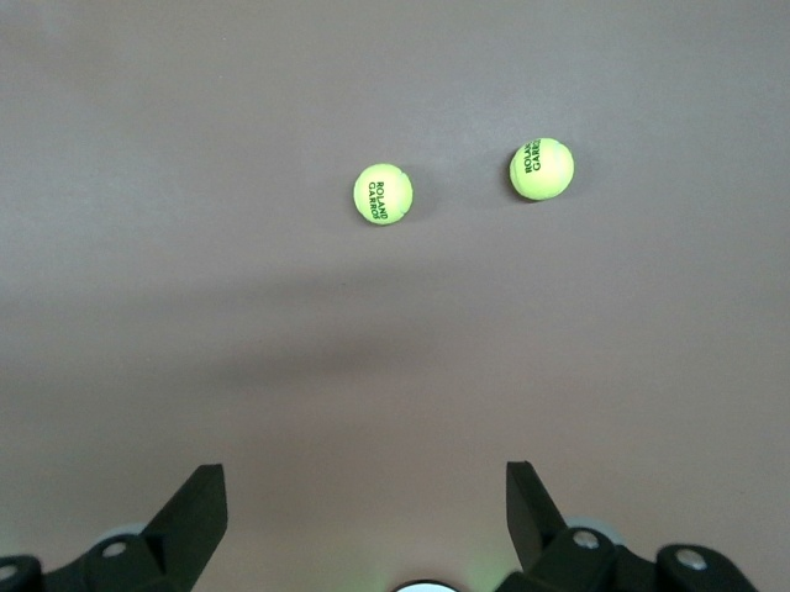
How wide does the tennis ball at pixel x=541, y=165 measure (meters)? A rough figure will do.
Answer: approx. 0.07 m
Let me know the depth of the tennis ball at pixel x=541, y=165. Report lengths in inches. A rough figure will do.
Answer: approx. 20 in
